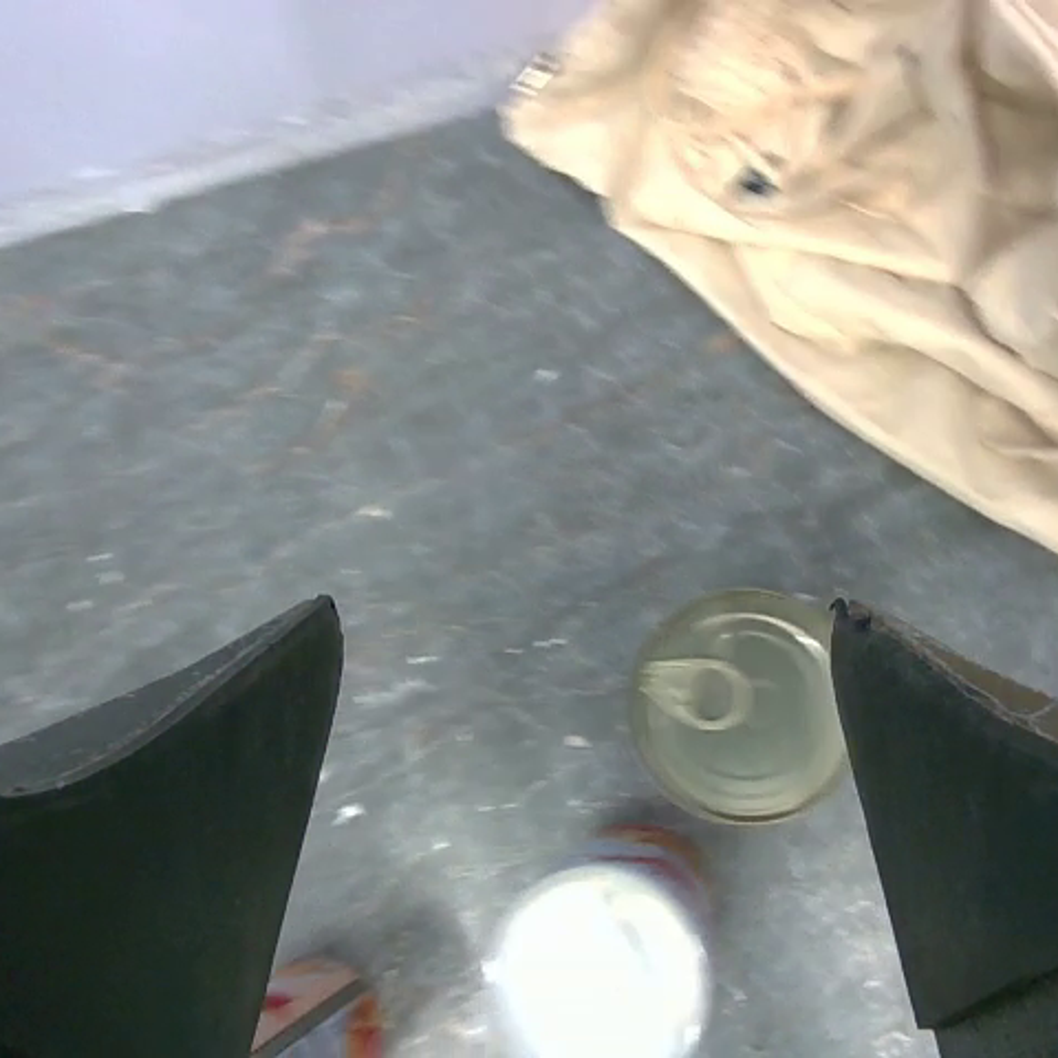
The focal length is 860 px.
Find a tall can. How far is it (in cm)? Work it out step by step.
Position in the image: (600, 957)
Edges: (494, 941), (706, 941)
Size in pixels = 706 − 494 = 212 px
Physical size ≈ 6.4 cm
Depth = focal length × physical size / size in pixels = 860 × 6.4 / 212 = 26.0 cm
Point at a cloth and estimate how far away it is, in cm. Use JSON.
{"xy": [997, 221], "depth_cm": 36.8}
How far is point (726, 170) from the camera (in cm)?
40.5
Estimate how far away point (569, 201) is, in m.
0.446
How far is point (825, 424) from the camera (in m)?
0.399
